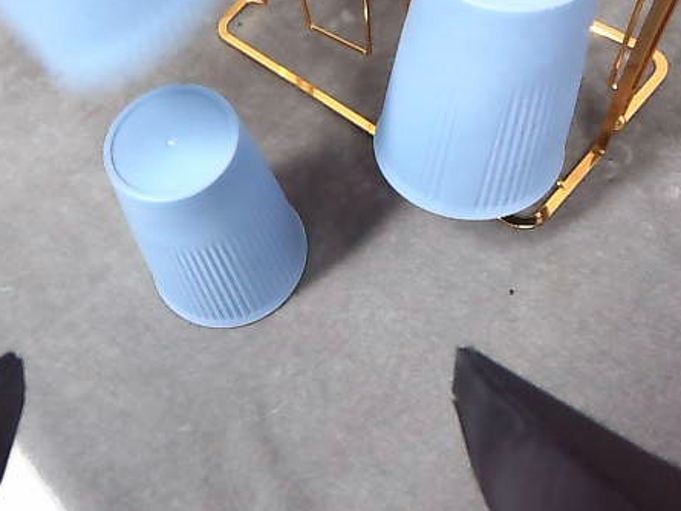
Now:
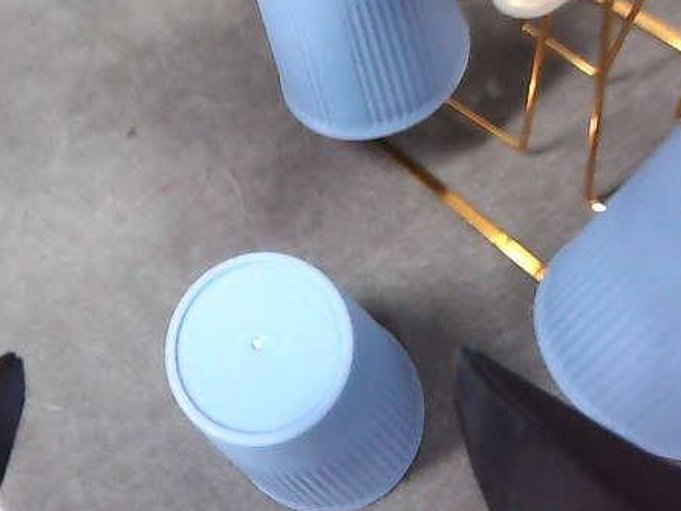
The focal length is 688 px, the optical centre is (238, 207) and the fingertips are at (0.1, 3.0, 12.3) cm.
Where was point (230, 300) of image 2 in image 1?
[151, 119]
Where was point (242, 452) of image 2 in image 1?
[158, 212]
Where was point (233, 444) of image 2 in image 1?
[151, 203]
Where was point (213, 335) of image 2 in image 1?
[140, 142]
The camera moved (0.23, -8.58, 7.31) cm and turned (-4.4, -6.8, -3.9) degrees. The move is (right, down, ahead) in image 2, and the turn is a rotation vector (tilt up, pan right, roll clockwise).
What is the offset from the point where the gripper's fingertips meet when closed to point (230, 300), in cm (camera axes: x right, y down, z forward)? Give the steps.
Same point in image 1: (151, 119)
Lens distortion: small
Without the rotation = (151, 119) rotated by (4.4, 6.8, 3.9) degrees = (241, 63)
Disparity in y = 63 − 300 = -237 px
Pixels from centre = 63 − 207 = -144 px
Depth = (focal length × move down − pixels from centre × move ahead) ÷ disparity = (688 × (-8.58) − (-144) × 7.31) ÷ (-237) = (-5903.04 − (-1052.64)) ÷ (-237) = -4850.4 ÷ (-237) = 20.5 cm
Right of the camera = (x − centre x) × depth ÷ focal length = (230 − 238) × 20.5 ÷ 688 = -0.2 cm
Down from the camera = (y − centre y) × depth ÷ focal length = (300 − 207) × 20.5 ÷ 688 = 2.8 cm
From the fingertips = (right, down, depth) − fingertips = (-0.2, 2.8, 20.5) − (0.1, 3.0, 12.3) = (-0.3, -0.2, 8.2) cm
Between the fingers? no
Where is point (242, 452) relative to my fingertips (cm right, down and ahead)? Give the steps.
Same point in image 1: (158, 212)
Lens distortion: small
Without the rotation = (158, 212) rotated by (4.4, 6.8, 3.9) degrees = (242, 157)
Disparity in y = 157 − 452 = -295 px
Pixels from centre = 157 − 207 = -50 px
Depth = (focal length × move down − pixels from centre × move ahead) ÷ disparity = (688 × (-8.58) − (-50) × 7.31) ÷ (-295) = (-5903.04 − (-365.5)) ÷ (-295) = -5537.54 ÷ (-295) = 18.8 cm
Right of the camera = (x − centre x) × depth ÷ focal length = (242 − 238) × 18.8 ÷ 688 = 0.1 cm
Down from the camera = (y − centre y) × depth ÷ focal length = (452 − 207) × 18.8 ÷ 688 = 6.7 cm
From the fingertips = (right, down, depth) − fingertips = (0.1, 6.7, 18.8) − (0.1, 3.0, 12.3) = (0.0, 3.7, 6.5) cm
Between the fingers? no
